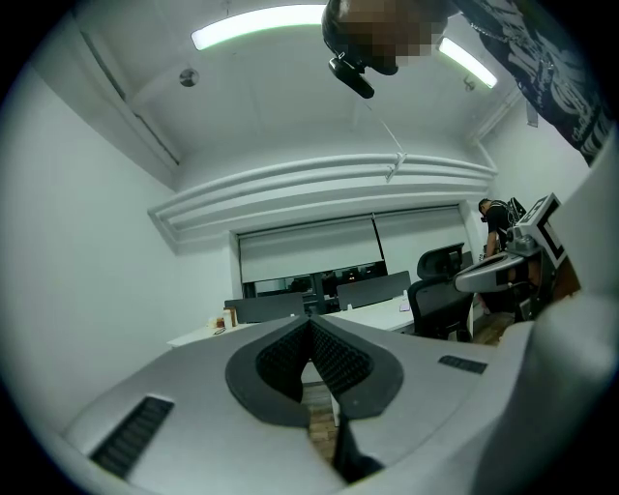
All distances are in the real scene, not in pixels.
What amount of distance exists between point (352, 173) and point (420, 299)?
1.214m

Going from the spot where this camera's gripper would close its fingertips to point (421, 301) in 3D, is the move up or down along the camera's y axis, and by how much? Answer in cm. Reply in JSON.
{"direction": "down", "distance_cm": 24.6}

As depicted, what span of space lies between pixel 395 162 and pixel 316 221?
1.076 meters

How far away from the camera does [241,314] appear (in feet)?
4.307

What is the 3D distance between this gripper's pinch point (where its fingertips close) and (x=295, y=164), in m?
1.261

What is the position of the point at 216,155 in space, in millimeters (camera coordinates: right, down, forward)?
(-1395, -1390, 1775)

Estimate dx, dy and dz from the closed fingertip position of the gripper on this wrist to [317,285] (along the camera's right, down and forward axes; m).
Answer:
(0.099, 0.403, 1.566)

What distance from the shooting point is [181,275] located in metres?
1.495

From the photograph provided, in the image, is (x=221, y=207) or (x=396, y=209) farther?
(x=396, y=209)

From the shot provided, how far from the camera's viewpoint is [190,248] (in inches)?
61.87

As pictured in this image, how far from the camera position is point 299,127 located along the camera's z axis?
183.5 cm

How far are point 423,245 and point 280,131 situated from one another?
8.645 feet

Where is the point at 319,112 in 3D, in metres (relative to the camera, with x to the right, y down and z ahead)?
(0.162, -1.971, 1.687)

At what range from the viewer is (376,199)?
64.53 inches

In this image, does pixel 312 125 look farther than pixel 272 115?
Yes

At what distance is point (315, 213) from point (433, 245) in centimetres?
172.3

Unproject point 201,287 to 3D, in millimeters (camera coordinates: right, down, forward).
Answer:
(-1252, 478, 1457)

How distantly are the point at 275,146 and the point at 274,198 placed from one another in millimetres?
905

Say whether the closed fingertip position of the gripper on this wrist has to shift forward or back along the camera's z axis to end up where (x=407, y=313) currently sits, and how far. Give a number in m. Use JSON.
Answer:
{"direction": "forward", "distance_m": 0.751}

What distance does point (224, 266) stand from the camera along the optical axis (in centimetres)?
150.8

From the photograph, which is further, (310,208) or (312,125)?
(312,125)

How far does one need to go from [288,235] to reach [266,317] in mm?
972

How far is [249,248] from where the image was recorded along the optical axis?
5.775 ft

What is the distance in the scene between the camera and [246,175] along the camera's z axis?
1123mm

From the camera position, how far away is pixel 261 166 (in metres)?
1.696
